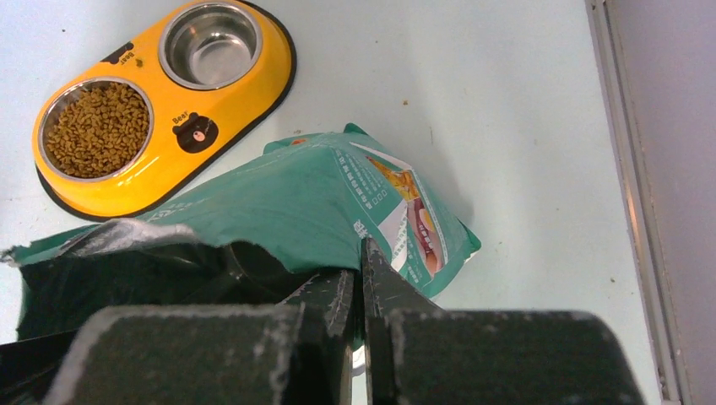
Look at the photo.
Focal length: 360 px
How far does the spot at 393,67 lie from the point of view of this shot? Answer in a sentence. Seen from the camera, the spot at 393,67 lies at a depth of 20 in.
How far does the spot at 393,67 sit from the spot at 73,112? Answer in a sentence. The distance from the spot at 73,112 to the spot at 393,67 is 17 in.
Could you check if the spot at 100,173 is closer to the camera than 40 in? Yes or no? yes
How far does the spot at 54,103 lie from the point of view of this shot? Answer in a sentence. The distance from the camera to the spot at 54,103 is 18 in.
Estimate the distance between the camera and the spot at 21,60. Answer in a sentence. From the viewpoint of this photo, the spot at 21,60 is 20 in away.
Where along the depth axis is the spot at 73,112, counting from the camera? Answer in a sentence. Looking through the camera, the spot at 73,112 is about 18 in away.
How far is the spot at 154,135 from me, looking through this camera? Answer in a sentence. The depth at the spot at 154,135 is 17 in.
